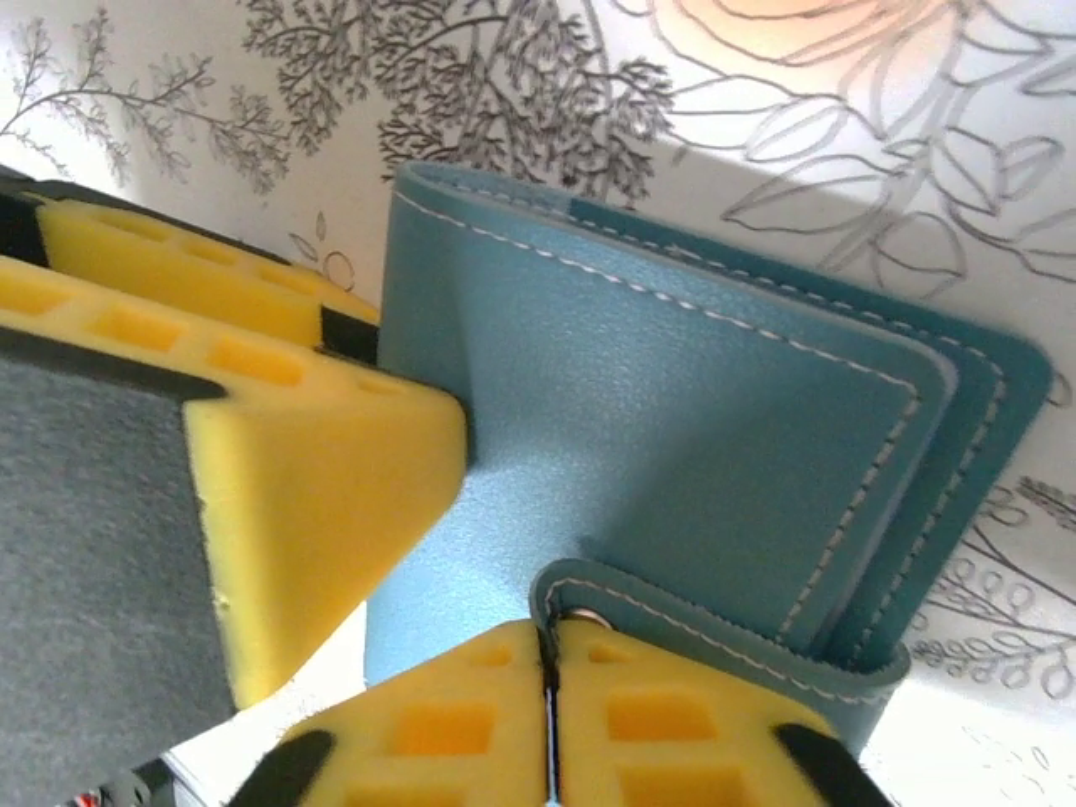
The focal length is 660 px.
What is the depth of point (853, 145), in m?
0.070
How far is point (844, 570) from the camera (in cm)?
7.3
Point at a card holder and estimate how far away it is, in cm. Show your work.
Position in the image: (764, 437)
Edge pixels: (470, 424), (1013, 446)
Apparent span = sqrt((1013 - 470)^2 + (446 - 424)^2) = 543 px
Real span ≈ 6.3 cm
Distance = focal length * real span / apparent span = 660 * 6.3 / 543 = 7.7 cm
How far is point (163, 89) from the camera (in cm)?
12.8
